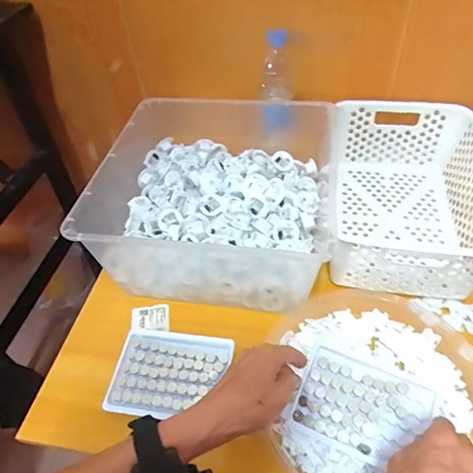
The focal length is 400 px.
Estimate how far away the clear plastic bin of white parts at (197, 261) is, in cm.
58.6
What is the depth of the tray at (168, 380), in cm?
45.9
